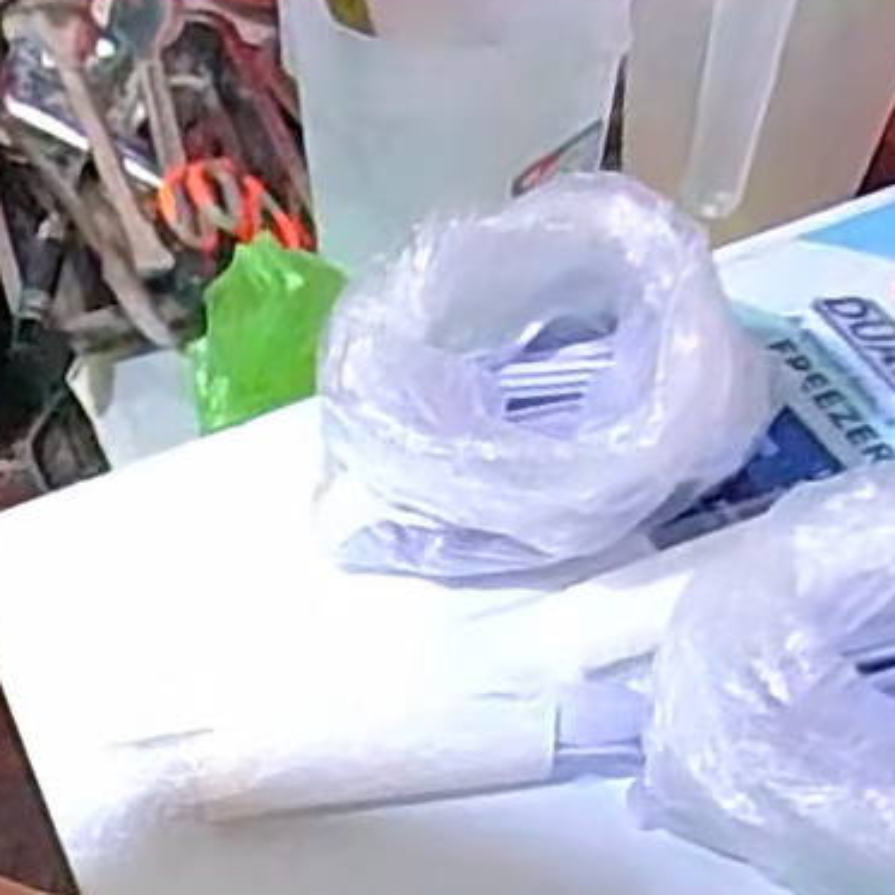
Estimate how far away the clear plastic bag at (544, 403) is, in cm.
59.9
